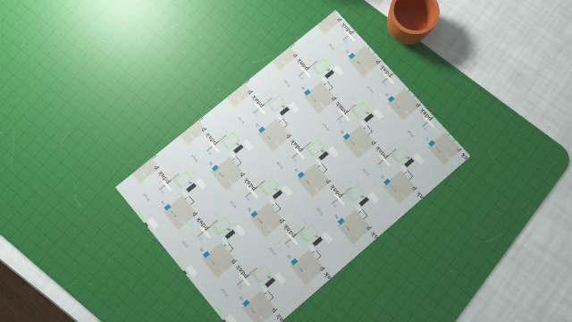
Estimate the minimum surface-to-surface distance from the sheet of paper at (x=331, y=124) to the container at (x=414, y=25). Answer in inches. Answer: 1.0in
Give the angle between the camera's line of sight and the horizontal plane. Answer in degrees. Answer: 79 degrees
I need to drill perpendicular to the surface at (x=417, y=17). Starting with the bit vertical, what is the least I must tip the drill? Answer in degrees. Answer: 0 degrees
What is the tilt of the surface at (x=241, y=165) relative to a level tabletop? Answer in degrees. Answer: 0 degrees
